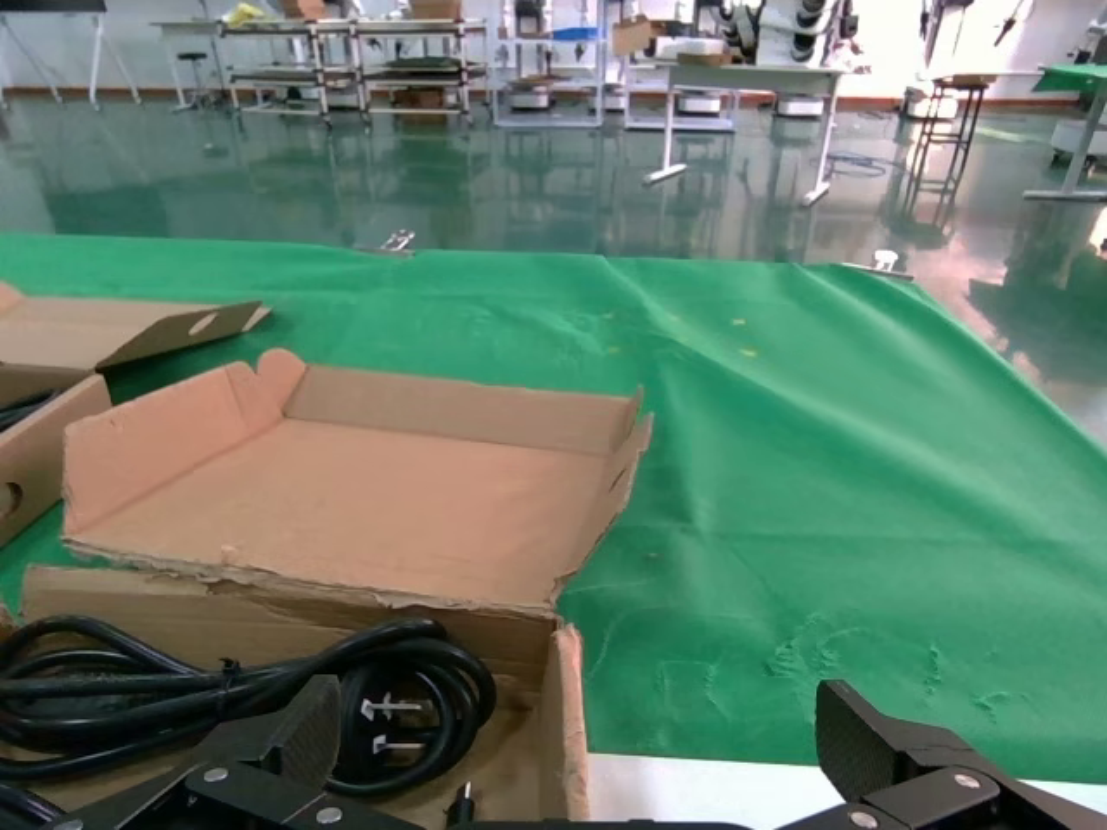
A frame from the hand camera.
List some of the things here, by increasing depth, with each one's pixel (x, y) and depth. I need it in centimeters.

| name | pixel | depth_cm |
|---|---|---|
| black power cable | [85, 694] | 25.2 |
| open cardboard box | [287, 507] | 34.3 |
| black power cable | [11, 414] | 39.0 |
| green tablecloth | [838, 478] | 39.8 |
| open cardboard box | [45, 343] | 48.1 |
| white folding table | [805, 82] | 273.4 |
| open cardboard box | [630, 37] | 311.3 |
| white metal rack | [633, 85] | 433.9 |
| white metal rack | [590, 78] | 437.7 |
| white metal rack | [455, 82] | 439.2 |
| white folding table | [206, 30] | 465.6 |
| white metal rack | [307, 70] | 480.7 |

